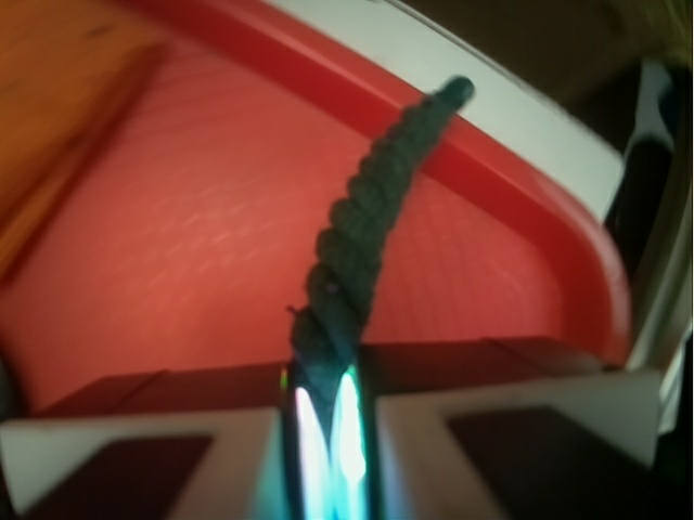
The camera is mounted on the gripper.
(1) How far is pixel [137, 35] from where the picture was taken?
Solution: Roughly 111mm from the viewpoint.
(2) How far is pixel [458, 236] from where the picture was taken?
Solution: Roughly 135mm from the viewpoint.
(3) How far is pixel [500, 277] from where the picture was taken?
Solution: Roughly 137mm from the viewpoint.
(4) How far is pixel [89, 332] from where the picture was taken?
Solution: Roughly 120mm from the viewpoint.
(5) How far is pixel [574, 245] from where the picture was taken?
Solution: Roughly 130mm from the viewpoint.
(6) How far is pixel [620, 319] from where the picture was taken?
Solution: Roughly 128mm from the viewpoint.
